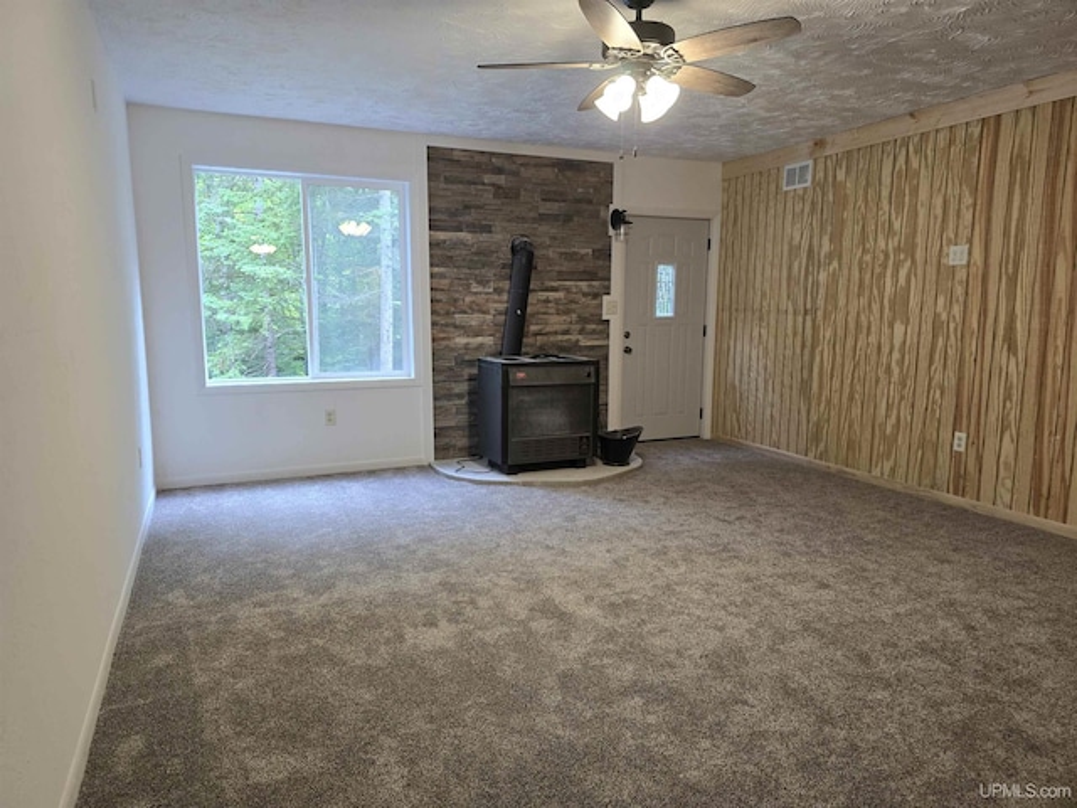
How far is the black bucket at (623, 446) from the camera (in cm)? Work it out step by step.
Opposite edges: (598, 439), (639, 439)
Physical span: about 30.6 cm
Apparent span = 639 - 598 = 41 px
Focal length: about 680 px
Depth = focal length * physical span / apparent span = 680 * 30.6 / 41 = 507.5 cm
